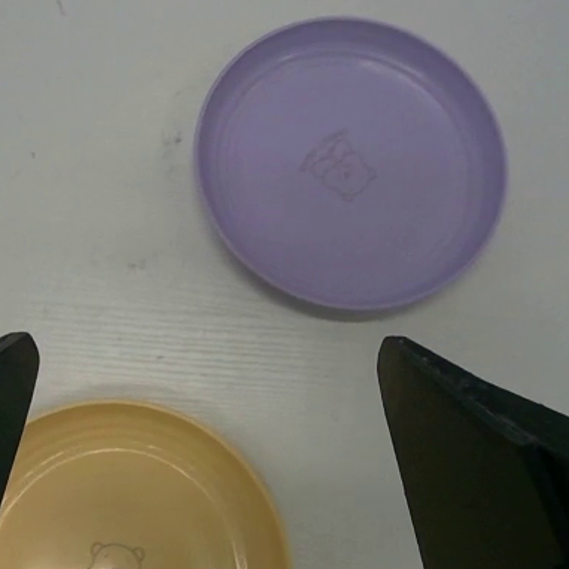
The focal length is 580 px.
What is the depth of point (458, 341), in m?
0.363
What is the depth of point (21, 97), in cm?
38.8
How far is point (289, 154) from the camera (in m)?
0.385
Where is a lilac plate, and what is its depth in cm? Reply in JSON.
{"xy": [352, 164], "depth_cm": 38.5}
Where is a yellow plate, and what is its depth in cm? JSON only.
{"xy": [137, 523], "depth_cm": 32.6}
